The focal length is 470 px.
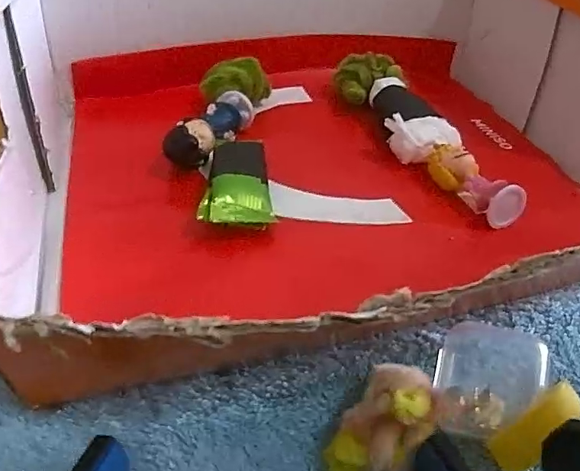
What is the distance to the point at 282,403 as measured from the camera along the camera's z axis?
12.3 centimetres

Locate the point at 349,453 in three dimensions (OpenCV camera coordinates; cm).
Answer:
(1.5, 5.4, 10.7)

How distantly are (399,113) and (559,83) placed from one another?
10.6 centimetres

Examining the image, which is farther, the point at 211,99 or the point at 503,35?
the point at 503,35

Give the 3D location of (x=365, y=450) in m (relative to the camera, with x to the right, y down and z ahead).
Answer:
(0.019, 0.053, 0.106)

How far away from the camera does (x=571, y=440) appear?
81 millimetres

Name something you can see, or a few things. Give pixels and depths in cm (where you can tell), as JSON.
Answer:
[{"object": "green packet", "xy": [237, 191], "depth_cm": 17.1}, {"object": "small blurred doll", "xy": [386, 418], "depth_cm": 10.6}, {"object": "dark-haired figurine", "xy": [194, 141], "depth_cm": 19.0}, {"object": "blonde figurine", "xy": [465, 175], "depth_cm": 19.6}, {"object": "clear plastic cup", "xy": [495, 365]}, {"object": "cut-down cardboard box", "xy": [194, 354]}]

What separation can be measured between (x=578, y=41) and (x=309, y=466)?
252 millimetres

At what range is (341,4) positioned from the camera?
27.0 cm

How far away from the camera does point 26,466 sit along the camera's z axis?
0.334ft

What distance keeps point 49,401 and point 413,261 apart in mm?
129

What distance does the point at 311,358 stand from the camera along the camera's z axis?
13.2 centimetres

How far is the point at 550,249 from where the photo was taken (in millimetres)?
175

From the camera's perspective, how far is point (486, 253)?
171 millimetres

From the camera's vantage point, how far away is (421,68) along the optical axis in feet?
1.020

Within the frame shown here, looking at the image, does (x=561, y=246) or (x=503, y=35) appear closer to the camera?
(x=561, y=246)

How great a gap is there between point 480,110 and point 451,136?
3.40 inches

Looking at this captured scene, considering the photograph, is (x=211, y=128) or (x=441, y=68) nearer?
(x=211, y=128)
